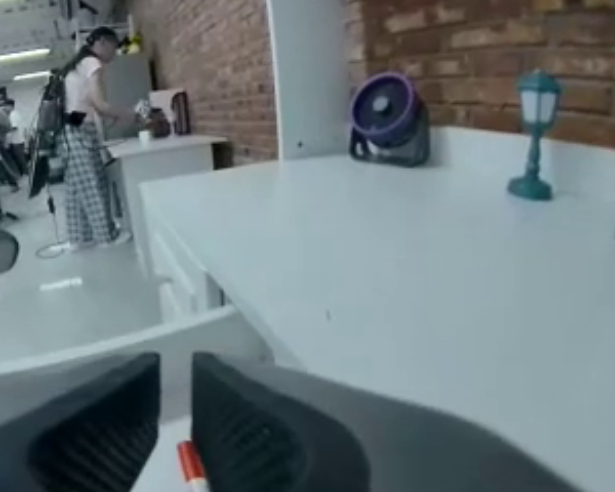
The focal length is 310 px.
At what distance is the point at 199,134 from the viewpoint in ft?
5.965

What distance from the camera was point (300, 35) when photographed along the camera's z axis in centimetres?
67.7

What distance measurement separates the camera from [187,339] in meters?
0.279

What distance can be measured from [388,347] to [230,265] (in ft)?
0.504

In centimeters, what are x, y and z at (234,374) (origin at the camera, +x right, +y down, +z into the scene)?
(-2.1, 4.2, 9.7)

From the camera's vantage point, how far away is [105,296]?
1404 millimetres

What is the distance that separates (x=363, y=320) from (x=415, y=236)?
0.532 ft

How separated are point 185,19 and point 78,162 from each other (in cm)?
117.1

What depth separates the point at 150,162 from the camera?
1356 millimetres

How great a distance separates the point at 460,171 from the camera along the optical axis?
647mm

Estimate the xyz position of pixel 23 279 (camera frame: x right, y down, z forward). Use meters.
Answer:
(-1.694, 0.286, 1.373)

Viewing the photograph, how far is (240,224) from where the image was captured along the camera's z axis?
1.256 ft

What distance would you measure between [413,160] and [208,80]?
54.05 inches

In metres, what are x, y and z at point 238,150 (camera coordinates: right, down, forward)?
(-0.330, -0.485, 1.514)

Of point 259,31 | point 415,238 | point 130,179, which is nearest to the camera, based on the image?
point 415,238

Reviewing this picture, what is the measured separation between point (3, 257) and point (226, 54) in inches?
61.50

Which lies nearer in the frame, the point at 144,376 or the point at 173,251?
the point at 144,376

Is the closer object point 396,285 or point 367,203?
point 396,285

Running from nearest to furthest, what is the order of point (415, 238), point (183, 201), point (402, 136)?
1. point (415, 238)
2. point (183, 201)
3. point (402, 136)

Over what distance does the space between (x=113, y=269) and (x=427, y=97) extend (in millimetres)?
1791

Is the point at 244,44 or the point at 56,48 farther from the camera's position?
the point at 56,48

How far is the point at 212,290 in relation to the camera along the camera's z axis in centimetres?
31.6

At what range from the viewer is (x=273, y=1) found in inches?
23.69
